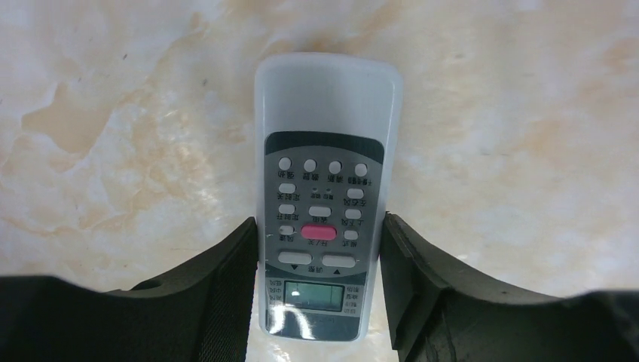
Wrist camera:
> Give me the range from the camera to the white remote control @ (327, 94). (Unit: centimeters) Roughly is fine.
12 cm
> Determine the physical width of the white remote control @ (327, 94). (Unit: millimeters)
52 mm
